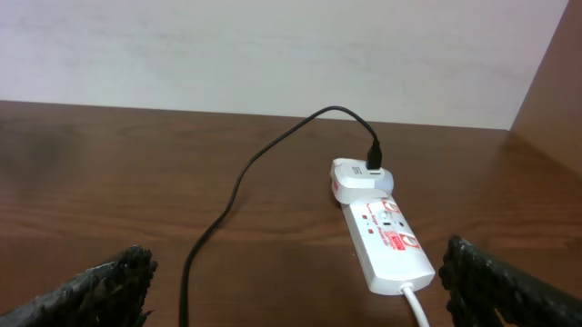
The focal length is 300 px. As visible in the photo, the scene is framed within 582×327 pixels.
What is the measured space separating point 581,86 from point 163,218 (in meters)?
0.694

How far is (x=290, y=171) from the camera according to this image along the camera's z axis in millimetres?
444

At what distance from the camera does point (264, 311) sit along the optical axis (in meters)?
0.252

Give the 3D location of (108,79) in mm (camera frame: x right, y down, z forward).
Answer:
(-345, -159, 563)

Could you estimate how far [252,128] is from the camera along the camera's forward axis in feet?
1.835

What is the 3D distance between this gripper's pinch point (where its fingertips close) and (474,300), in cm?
5.3

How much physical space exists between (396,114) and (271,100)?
272 millimetres

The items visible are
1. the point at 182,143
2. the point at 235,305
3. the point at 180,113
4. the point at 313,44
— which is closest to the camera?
the point at 235,305

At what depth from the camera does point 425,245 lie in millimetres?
333

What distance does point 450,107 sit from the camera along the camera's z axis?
64.0 cm

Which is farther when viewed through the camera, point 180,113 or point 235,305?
point 180,113

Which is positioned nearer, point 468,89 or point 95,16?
point 95,16

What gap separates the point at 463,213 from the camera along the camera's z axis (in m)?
0.387

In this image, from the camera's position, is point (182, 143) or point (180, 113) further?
point (180, 113)

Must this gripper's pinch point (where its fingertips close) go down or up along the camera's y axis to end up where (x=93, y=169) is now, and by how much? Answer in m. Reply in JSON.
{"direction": "up", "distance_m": 0.025}

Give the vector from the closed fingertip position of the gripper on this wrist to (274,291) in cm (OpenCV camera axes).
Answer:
(-1.3, 8.4, 17.5)

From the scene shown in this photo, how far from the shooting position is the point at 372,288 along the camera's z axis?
0.898 ft

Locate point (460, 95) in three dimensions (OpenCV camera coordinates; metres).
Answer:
(0.368, -0.142, 0.626)

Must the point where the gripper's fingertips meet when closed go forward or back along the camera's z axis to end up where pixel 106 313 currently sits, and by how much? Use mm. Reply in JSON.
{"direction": "back", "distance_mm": 23}

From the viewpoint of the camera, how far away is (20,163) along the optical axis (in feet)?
1.338

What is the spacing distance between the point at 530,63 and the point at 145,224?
0.758 meters

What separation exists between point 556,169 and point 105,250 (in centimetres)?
69.3

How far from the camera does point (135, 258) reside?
85mm

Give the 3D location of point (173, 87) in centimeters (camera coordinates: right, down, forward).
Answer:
(-22.6, -14.7, 57.9)

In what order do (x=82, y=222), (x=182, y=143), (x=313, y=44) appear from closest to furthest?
(x=82, y=222), (x=182, y=143), (x=313, y=44)

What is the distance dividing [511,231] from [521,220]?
0.037 m

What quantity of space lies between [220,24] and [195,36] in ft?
0.172
